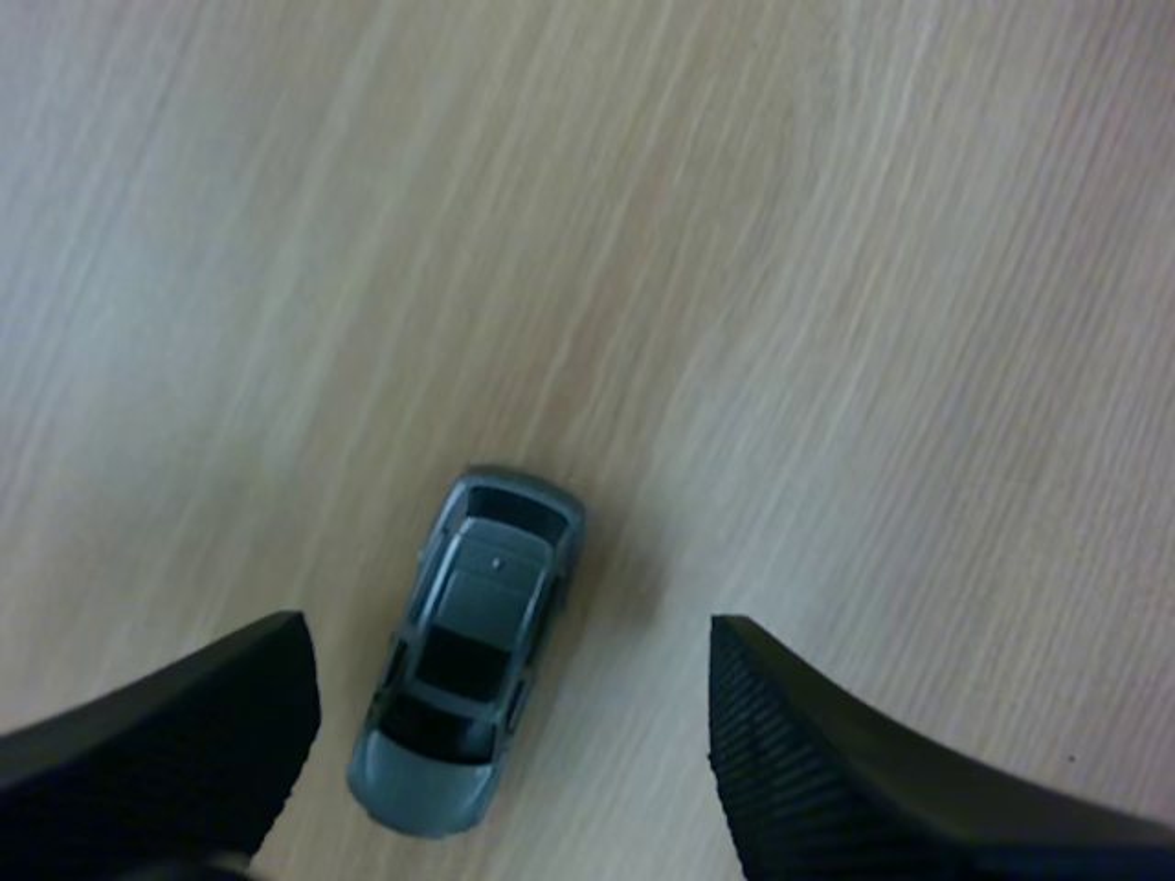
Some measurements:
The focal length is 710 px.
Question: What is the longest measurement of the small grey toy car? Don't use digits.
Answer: Three inches.

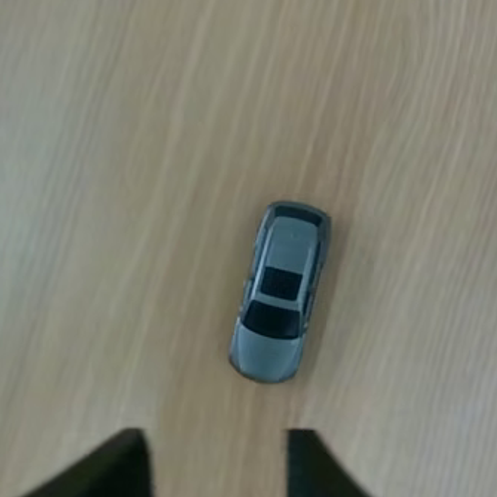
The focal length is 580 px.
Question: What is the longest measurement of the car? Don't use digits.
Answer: Three inches.

